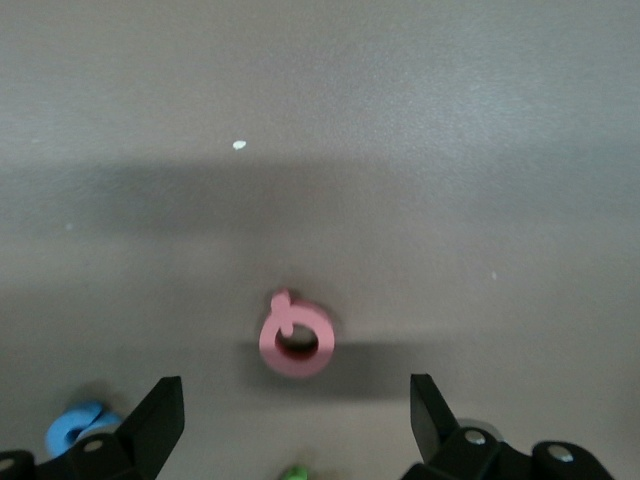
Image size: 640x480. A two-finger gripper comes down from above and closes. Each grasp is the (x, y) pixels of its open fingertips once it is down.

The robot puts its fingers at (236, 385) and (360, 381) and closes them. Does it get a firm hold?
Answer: No

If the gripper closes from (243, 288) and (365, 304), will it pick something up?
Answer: No

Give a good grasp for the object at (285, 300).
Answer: [[238, 324], [357, 344]]

